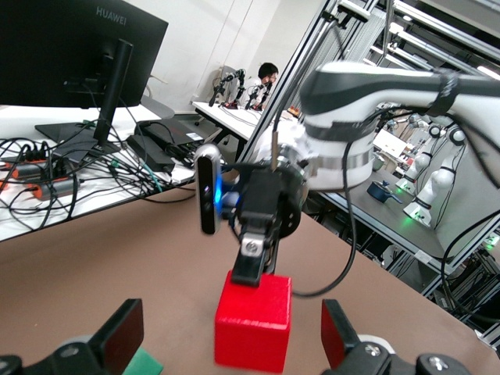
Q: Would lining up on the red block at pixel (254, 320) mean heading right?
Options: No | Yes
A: Yes
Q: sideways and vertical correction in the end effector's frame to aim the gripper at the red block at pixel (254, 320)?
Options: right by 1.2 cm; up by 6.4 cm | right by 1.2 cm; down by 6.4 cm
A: right by 1.2 cm; down by 6.4 cm
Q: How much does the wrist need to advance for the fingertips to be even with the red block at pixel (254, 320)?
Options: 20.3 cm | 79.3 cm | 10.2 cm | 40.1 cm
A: 10.2 cm
